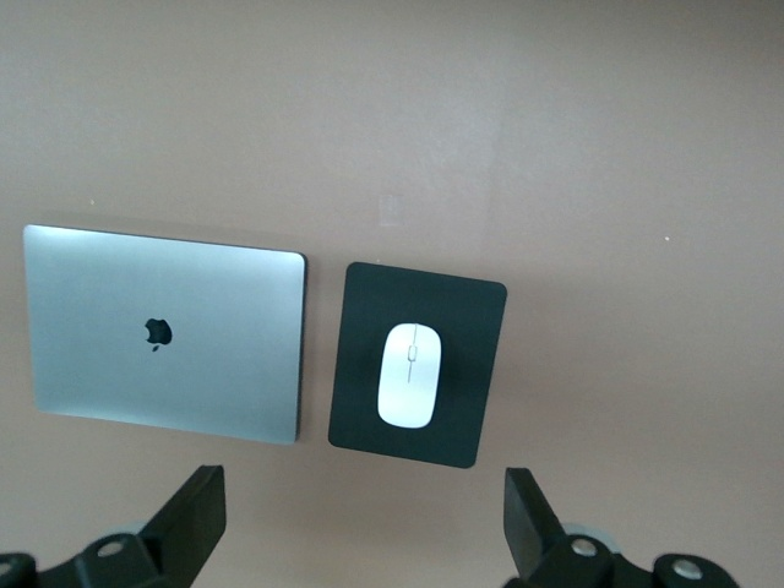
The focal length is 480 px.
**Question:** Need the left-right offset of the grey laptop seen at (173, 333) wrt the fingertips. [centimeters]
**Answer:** 22.8 cm left.

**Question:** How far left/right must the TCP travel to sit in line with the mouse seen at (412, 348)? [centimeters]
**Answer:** I'd say 2.6 cm right.

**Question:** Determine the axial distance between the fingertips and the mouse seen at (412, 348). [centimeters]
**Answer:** It's 31.1 cm.

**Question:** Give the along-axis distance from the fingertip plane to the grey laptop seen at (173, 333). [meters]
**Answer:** Roughly 0.341 m ahead of the tips.

